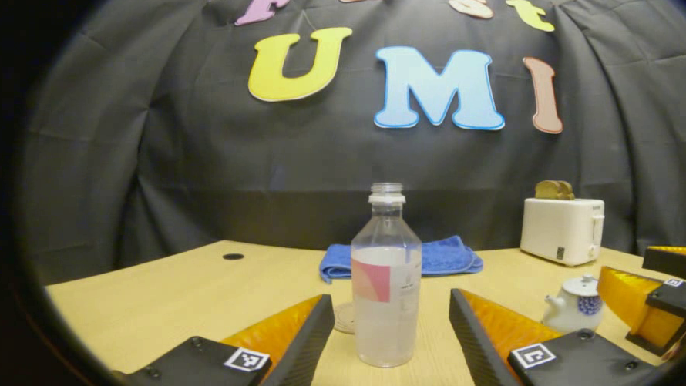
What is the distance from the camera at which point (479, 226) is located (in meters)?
0.612

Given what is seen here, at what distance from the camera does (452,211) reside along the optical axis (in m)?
0.621

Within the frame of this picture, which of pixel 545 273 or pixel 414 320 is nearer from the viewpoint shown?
pixel 414 320

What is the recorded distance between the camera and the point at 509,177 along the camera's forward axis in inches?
23.24

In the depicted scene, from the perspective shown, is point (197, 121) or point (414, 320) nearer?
point (414, 320)

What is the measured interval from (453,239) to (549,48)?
3.054ft

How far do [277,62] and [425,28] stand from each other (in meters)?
0.502

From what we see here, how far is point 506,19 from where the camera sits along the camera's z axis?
0.550 m

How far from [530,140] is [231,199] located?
94.3cm

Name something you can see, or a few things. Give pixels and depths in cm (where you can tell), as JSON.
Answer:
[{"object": "clear water bottle", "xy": [386, 276]}, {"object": "round coaster", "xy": [345, 317], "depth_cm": 30.2}, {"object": "teapot", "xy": [575, 303], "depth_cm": 14.5}]

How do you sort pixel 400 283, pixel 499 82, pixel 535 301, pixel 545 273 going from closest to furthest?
pixel 400 283 < pixel 535 301 < pixel 545 273 < pixel 499 82

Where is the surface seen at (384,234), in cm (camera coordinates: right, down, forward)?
(3.1, 3.7, 18.7)

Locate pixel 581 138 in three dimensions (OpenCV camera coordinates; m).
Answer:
(0.826, -0.222, 0.539)

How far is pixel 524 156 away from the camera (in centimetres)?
58.0

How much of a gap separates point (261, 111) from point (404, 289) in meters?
0.692

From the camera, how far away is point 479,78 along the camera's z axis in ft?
1.918

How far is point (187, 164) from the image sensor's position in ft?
2.398

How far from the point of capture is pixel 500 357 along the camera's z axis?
61 millimetres
